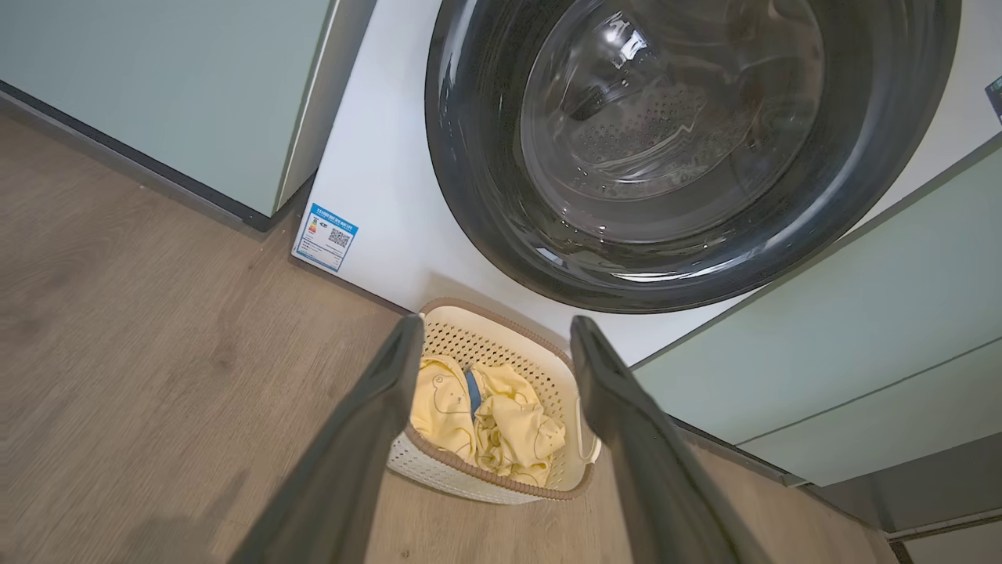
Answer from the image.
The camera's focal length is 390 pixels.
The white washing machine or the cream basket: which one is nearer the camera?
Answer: The white washing machine
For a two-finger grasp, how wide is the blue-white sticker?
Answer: 2.8 inches
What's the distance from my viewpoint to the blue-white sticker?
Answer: 22.3 inches
